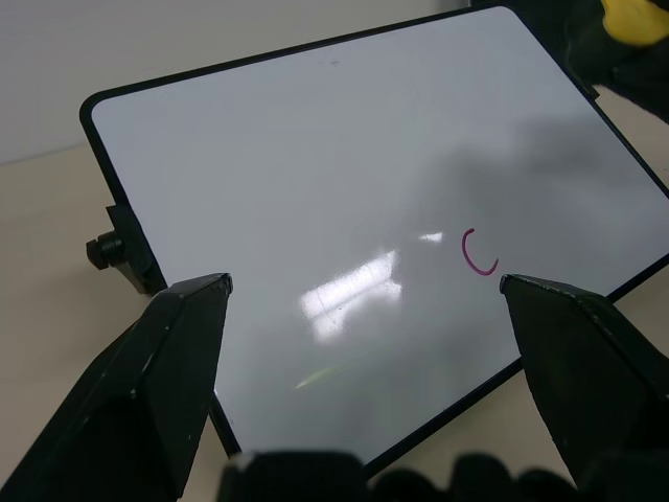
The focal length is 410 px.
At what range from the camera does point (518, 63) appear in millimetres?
263

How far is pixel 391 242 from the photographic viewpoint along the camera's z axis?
0.19 m

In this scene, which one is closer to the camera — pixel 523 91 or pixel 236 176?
pixel 236 176

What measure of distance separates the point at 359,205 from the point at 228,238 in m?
0.06

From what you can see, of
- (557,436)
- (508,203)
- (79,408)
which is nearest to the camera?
(79,408)

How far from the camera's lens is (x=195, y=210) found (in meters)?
0.18

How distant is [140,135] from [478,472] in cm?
19.1

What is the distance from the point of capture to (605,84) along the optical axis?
15.9 cm

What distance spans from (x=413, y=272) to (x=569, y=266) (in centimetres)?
8.5

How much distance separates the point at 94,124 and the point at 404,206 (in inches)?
5.81

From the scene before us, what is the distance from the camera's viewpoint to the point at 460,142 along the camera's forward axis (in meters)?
0.22

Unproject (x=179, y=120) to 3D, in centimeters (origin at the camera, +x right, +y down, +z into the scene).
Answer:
(-7.4, -6.4, 19.3)

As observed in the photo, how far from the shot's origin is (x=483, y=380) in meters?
0.17

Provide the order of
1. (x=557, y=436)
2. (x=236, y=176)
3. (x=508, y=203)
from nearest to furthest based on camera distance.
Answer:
1. (x=557, y=436)
2. (x=236, y=176)
3. (x=508, y=203)

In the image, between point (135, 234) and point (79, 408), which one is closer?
point (79, 408)

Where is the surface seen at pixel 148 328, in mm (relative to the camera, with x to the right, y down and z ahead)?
(-31, 12, 68)

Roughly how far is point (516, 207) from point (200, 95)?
170 millimetres

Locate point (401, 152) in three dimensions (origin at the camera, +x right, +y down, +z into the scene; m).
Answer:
(0.034, -0.054, 0.212)

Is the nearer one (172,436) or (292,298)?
(172,436)

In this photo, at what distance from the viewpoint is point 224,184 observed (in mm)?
185

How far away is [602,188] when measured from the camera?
0.769ft

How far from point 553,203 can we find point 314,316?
14.6 centimetres

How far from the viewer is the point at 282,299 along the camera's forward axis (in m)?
0.17
